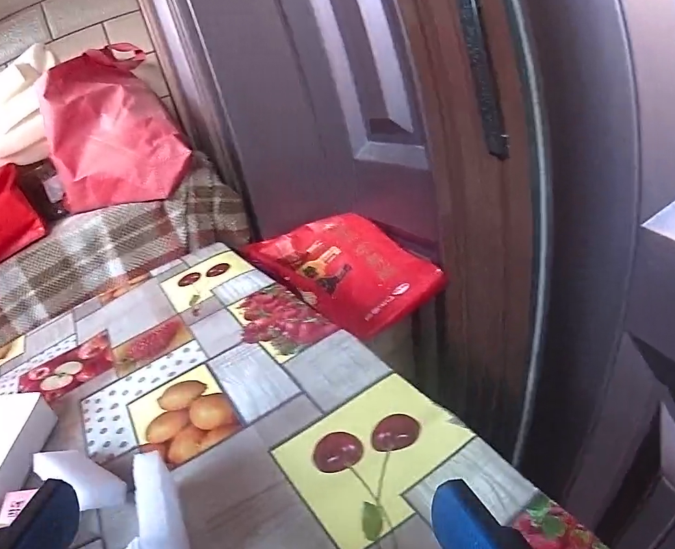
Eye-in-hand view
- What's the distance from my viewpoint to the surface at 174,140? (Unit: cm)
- 70.4 cm from the camera.
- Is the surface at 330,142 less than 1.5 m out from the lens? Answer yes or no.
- yes
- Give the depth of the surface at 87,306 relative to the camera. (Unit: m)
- Its depth is about 0.635 m.
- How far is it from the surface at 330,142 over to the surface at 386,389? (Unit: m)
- 0.610 m or so.
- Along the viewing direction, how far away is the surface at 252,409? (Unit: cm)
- It's about 35.8 cm away.
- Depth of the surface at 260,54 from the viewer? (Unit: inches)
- It's about 29.4 in away.
